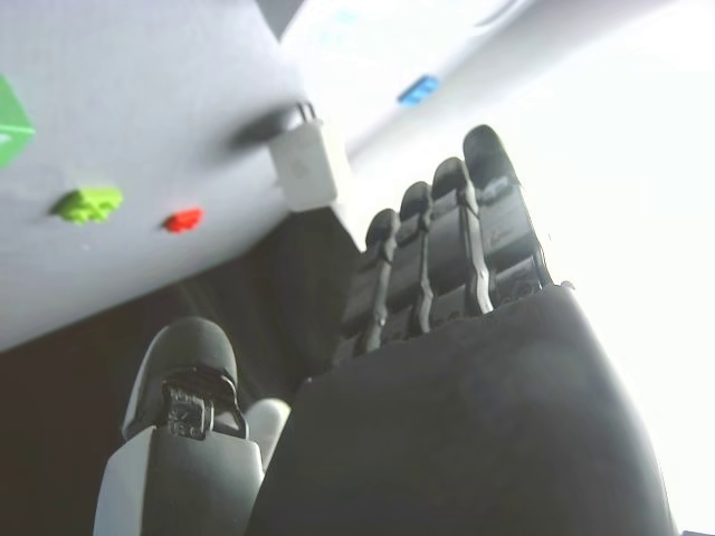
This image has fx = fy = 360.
Depth-wise, of the spot at pixel <161, 211> and the spot at pixel <616, 270>, the nearer is the spot at pixel <161, 211>.
The spot at pixel <32, 143> has a depth from the camera of 18.9 cm.
From the look of it, the spot at pixel <308, 184> is 34.5 cm from the camera.
In camera coordinates, the spot at pixel <584, 235> has a depth of 63.0 cm.
The spot at pixel <161, 211> lies at a distance from the spot at pixel <584, 235> of about 63.6 cm.
Of the pair the spot at pixel <607, 117> and the spot at pixel <260, 371>, the one farther out is the spot at pixel <260, 371>.
